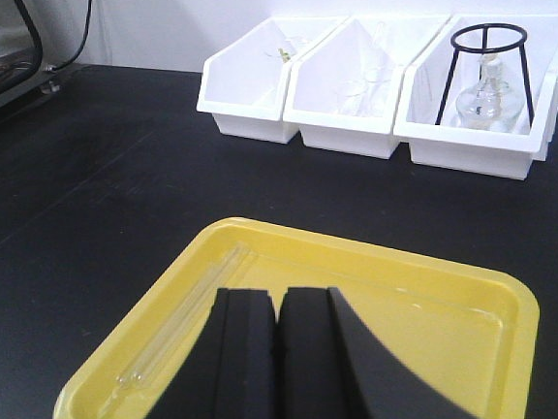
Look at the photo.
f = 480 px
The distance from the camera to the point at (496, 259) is 46.1 cm.
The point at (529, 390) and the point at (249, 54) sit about 62.3 cm from each other.
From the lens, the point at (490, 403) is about 35.4 cm away.
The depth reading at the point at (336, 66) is 71.8 cm.
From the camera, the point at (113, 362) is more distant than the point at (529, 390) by 7.9 cm.
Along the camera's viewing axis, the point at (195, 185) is 67.4 cm out.
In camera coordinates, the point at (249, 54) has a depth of 78.8 cm.
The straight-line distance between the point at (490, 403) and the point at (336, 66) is 51.3 cm.
